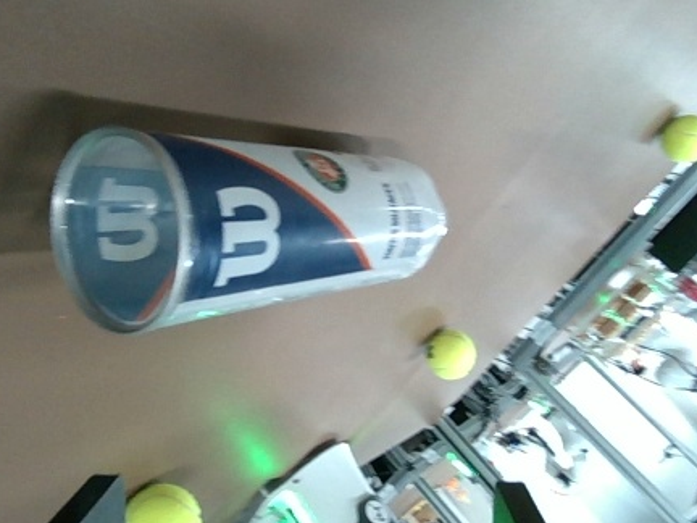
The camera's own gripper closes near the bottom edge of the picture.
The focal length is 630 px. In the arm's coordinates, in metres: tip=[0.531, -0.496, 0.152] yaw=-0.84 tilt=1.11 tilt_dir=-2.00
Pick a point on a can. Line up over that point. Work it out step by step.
Can: at (246, 228)
Going straight down, the gripper lands at: (59, 184)
Gap right in the image ≈ 0.046 m
Gap up in the image ≈ -0.021 m
Image right, in the arm's axes = (cos(yaw), sin(yaw)) = (cos(-0.84), sin(-0.84)) = (0.667, -0.745)
Image up, in the arm's axes = (-sin(yaw), cos(yaw)) = (0.745, 0.667)
Move = gap right · image right + gap up · image up = 0.046 · (0.667, -0.745) + (-0.021) · (0.745, 0.667) = (0.015, -0.048) m
New position = tip + move = (0.531, -0.496) + (0.015, -0.048) = (0.546, -0.544) m
Length of the move = √(0.015² + (-0.048)²) = 0.050 m
Already lined up (within 0.02 m)? 0.050 ≥ 0.02, so no
